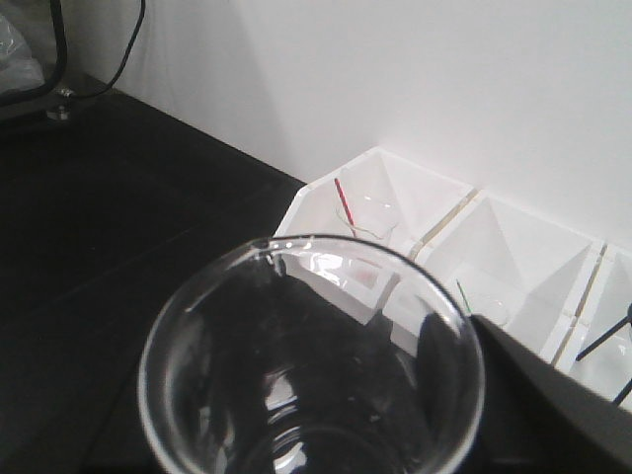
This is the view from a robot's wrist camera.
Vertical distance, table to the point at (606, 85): 283 mm
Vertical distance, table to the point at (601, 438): 362 mm
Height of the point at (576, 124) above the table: 233 mm
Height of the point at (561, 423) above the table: 357 mm
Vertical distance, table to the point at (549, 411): 356 mm
